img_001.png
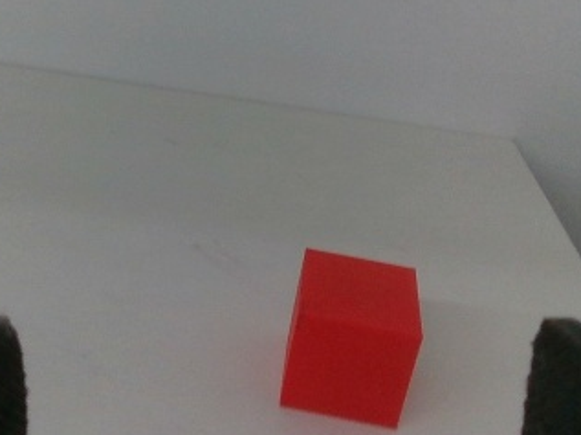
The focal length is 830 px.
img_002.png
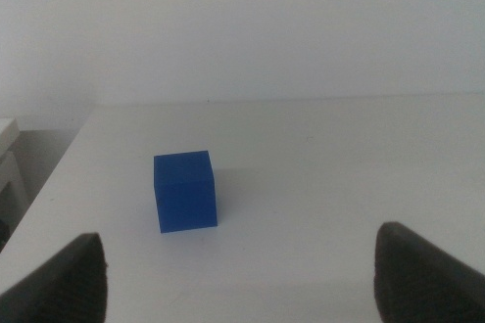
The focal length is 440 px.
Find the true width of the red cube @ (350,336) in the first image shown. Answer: 5.1 cm
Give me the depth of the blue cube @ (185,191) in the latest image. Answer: 36.1 cm
